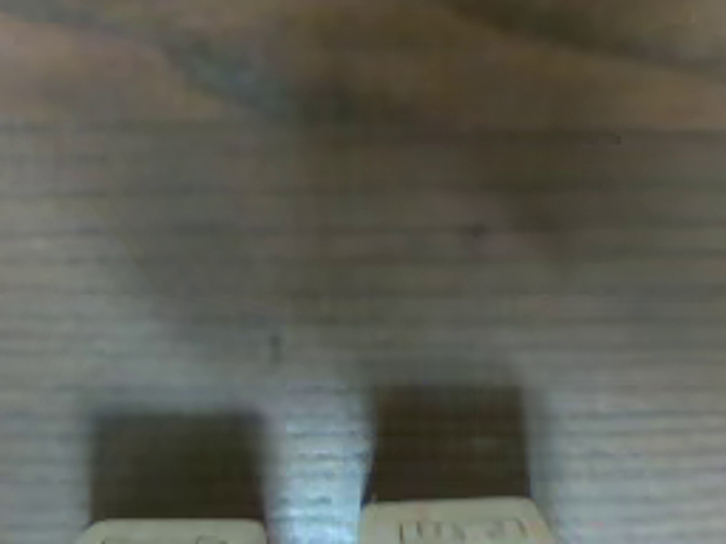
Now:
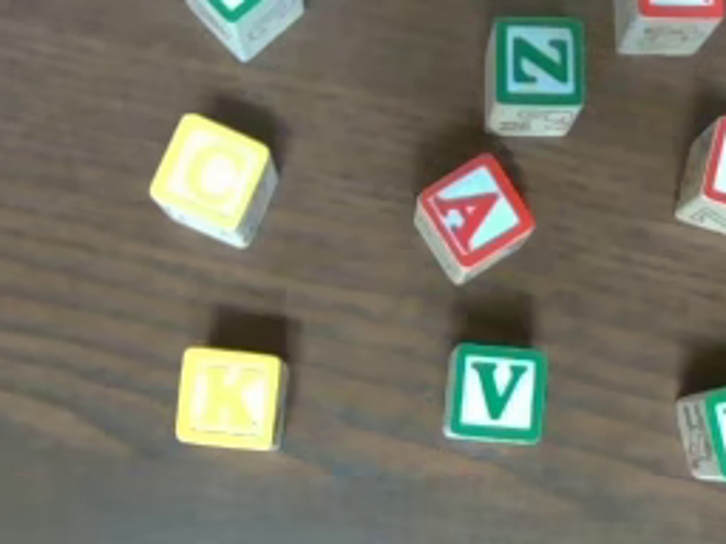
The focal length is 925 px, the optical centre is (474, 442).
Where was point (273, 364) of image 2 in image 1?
out of view
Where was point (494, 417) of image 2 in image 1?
out of view
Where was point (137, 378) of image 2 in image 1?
out of view
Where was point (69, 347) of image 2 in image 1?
out of view
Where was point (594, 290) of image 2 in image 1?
out of view
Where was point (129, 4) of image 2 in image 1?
out of view
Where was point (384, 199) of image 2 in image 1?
out of view
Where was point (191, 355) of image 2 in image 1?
out of view
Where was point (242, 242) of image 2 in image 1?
out of view
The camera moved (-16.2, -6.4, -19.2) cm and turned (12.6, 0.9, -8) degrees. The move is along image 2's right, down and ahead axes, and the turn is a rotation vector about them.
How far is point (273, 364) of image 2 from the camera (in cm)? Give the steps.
Match in image 1: out of view, so can't triangulate
Depth by eye ≈ 29.4 cm
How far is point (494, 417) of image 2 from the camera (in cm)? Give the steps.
Match in image 1: out of view, so can't triangulate
Depth by eye ≈ 30.2 cm
